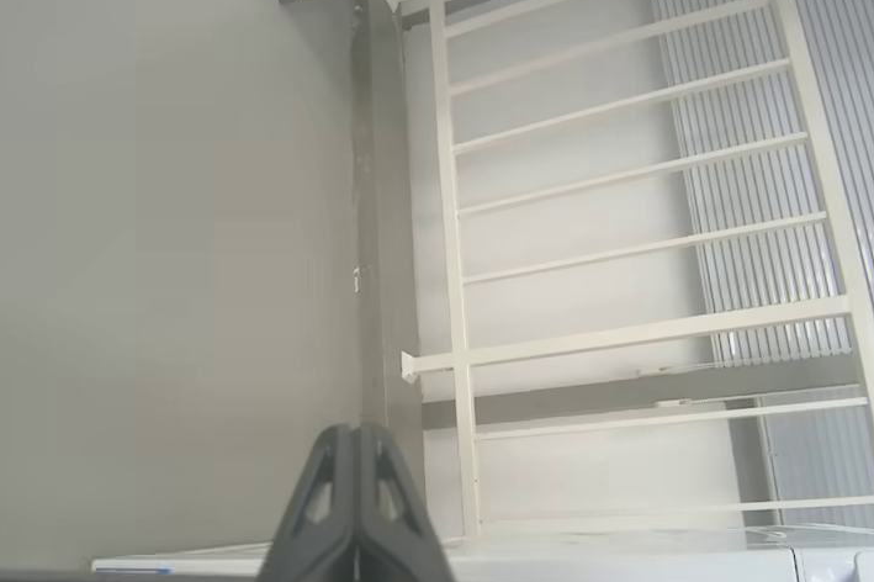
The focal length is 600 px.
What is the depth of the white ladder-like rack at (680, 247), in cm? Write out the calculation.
Physical size ≈ 65.5 cm
Opposite edges: (447, 289), (852, 217)
Size in pixels = √((852 - 447)² + (289 - 217)²) = 411 px
Distance = focal length · physical size / size in pixels = 600 · 65.5 / 411 = 95.6 cm
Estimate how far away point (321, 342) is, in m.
1.132
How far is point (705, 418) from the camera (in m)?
1.030
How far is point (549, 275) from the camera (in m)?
1.114
